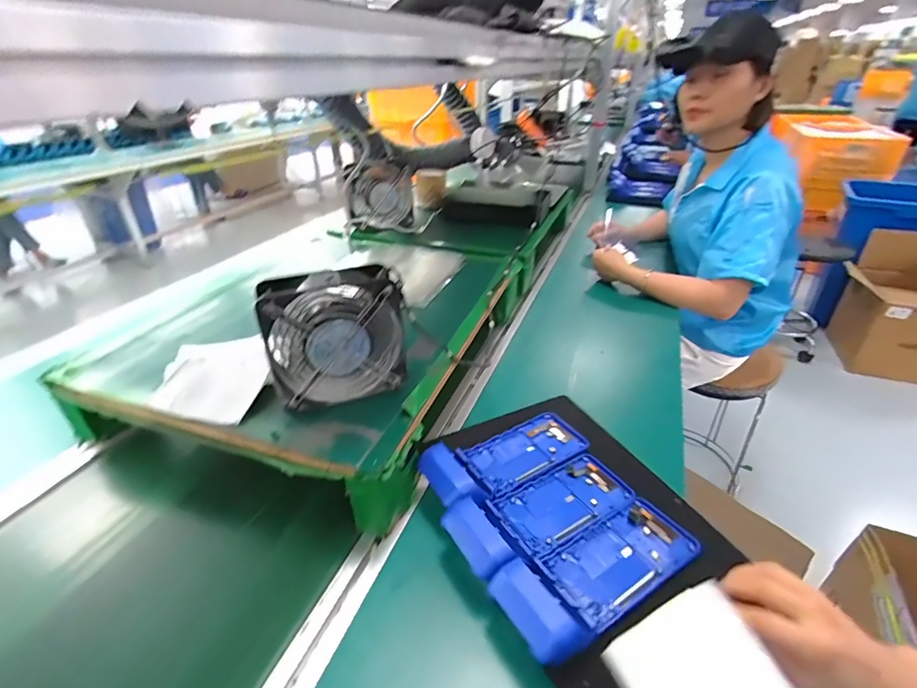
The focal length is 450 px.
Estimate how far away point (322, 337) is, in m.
0.490
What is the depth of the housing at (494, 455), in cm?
56.4
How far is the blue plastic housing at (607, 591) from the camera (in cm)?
43.7
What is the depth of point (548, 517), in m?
0.480
